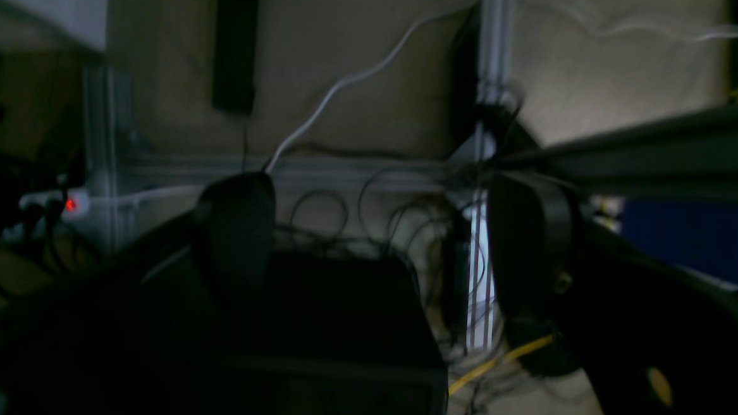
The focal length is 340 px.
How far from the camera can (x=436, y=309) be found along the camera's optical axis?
0.82 m

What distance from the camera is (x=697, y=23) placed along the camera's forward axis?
27.75 inches

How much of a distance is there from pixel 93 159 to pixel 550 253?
0.92 meters

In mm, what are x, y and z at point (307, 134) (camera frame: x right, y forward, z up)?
(-142, 817, 170)

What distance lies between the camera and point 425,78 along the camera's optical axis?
794mm

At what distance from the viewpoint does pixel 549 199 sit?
7.1cm

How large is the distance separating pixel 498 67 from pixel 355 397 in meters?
0.64

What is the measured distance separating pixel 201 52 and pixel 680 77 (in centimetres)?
107.5

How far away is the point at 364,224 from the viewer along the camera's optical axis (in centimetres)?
82.8

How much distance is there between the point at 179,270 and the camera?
7.2cm

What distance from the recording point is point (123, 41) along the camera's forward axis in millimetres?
833

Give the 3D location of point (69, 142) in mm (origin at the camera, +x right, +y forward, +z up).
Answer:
(-644, 777, 139)

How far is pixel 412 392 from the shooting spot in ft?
1.03

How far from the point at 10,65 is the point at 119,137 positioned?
0.898ft

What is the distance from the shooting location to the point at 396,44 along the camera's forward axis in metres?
0.80

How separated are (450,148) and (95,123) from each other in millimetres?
762

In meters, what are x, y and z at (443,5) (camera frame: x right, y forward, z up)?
(0.171, 0.784, 0.460)

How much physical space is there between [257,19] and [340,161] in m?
0.38
